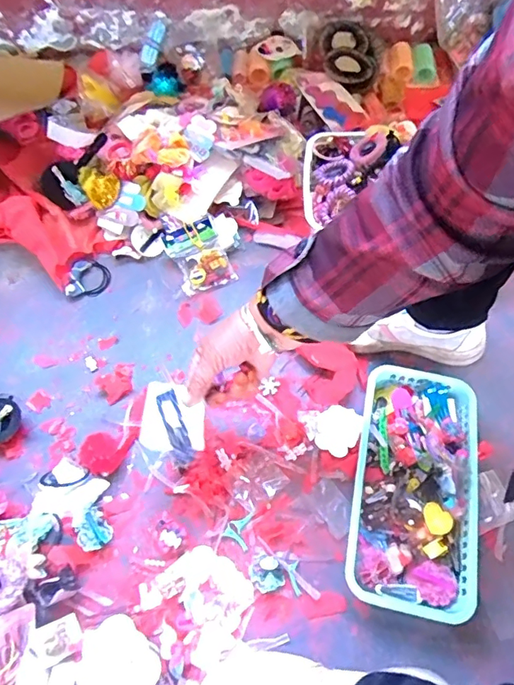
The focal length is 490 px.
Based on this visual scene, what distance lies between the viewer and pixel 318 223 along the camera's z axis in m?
0.68

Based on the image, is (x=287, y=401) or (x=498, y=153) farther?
(x=287, y=401)

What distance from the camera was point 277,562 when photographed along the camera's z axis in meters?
0.53

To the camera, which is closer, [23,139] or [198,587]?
[198,587]

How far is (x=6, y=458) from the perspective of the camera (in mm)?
587

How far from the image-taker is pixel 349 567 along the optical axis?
1.644ft

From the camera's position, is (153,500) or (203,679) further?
(153,500)

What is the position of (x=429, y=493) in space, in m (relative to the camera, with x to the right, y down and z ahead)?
(0.186, 0.163, 0.526)

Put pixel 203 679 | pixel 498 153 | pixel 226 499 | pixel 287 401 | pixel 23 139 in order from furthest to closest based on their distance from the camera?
1. pixel 23 139
2. pixel 287 401
3. pixel 226 499
4. pixel 203 679
5. pixel 498 153

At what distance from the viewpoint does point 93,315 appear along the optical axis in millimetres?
691

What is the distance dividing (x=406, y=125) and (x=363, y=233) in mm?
604

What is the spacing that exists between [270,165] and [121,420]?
1.438 feet

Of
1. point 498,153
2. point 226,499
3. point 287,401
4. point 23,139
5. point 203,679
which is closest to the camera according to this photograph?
point 498,153

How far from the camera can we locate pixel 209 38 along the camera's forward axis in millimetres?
947

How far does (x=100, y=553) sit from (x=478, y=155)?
0.52 meters

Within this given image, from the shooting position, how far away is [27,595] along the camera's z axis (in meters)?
0.49

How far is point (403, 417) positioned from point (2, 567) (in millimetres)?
462

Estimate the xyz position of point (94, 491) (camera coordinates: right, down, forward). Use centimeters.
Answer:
(-18.4, 16.9, 55.2)

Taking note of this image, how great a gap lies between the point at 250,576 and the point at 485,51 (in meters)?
0.50

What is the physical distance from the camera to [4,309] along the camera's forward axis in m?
0.70

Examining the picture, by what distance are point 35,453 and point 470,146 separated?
0.57 metres

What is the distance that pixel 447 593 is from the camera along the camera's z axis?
500mm

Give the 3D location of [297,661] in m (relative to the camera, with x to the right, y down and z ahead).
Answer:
(0.039, 0.313, 0.479)
